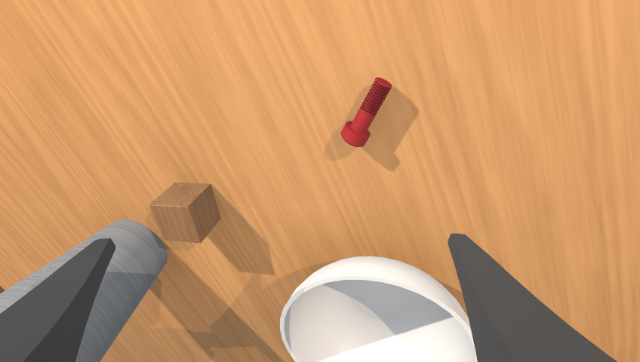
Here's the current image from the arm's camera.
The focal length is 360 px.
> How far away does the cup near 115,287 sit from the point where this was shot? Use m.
0.258 metres
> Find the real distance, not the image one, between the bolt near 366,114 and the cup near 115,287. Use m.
0.213 metres
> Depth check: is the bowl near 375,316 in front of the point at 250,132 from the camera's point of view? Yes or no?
no
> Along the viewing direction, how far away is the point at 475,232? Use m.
0.229 metres
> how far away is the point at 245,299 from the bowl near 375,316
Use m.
0.115 metres
